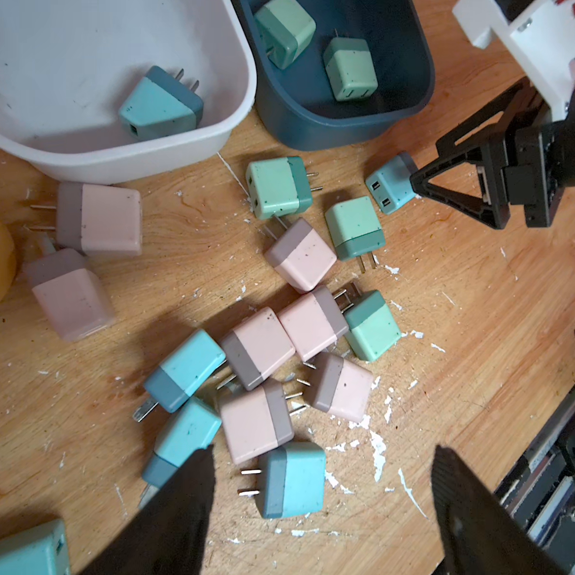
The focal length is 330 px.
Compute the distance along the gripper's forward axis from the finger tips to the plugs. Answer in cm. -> 12.6 cm
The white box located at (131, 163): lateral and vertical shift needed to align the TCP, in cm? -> left by 11.5 cm and up by 5.7 cm
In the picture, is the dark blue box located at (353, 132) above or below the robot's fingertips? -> above
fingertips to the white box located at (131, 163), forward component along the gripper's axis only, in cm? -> 14.6 cm
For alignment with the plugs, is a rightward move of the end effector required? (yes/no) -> no
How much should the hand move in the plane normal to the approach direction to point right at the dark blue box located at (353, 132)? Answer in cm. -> right by 2.9 cm and up by 6.7 cm
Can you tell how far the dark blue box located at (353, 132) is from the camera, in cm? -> 27.3 cm
